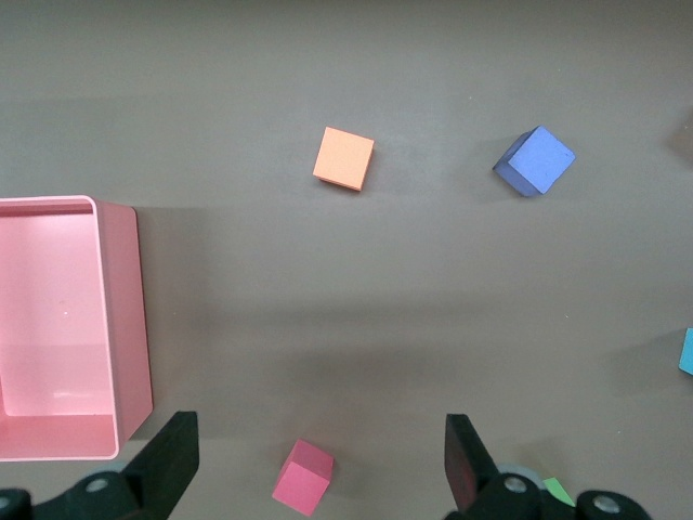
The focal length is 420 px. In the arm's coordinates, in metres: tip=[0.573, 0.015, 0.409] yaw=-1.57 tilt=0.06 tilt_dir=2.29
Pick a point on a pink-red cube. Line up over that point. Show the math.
Pink-red cube: at (304, 479)
Where the gripper would land: (357, 270)
Gap right in the picture ≈ -0.072 m
Gap up in the picture ≈ -0.267 m
Picture right, in the arm's axes = (cos(yaw), sin(yaw)) = (cos(-1.57), sin(-1.57)) = (0.001, -1.000)
Picture up, in the arm's axes = (-sin(yaw), cos(yaw)) = (1.000, 0.001)
Move = gap right × picture right + gap up × picture up = -0.072 × (0.001, -1.000) + (-0.267) × (1.000, 0.001) = (-0.267, 0.072) m
Target = tip + move = (0.573, 0.015) + (-0.267, 0.072) = (0.306, 0.087) m
Distance to move = √((-0.267)² + 0.072²) = 0.277 m
Lined up already (within 0.02 m)? 0.277 ≥ 0.02, so no
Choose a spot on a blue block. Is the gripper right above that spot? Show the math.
Blue block: at (537, 157)
Where the gripper would land: (357, 270)
Gap right in the picture ≈ 0.219 m
Gap up in the picture ≈ 0.140 m
Picture right, in the arm's axes = (cos(yaw), sin(yaw)) = (cos(-1.57), sin(-1.57)) = (0.001, -1.000)
Picture up, in the arm's axes = (-sin(yaw), cos(yaw)) = (1.000, 0.001)
Move = gap right × picture right + gap up × picture up = 0.219 × (0.001, -1.000) + 0.140 × (1.000, 0.001) = (0.140, -0.219) m
Target = tip + move = (0.573, 0.015) + (0.140, -0.219) = (0.713, -0.204) m
Distance to move = √(0.140² + (-0.219)²) = 0.260 m
Lined up (within 0.02 m)? 0.260 ≥ 0.02, so no
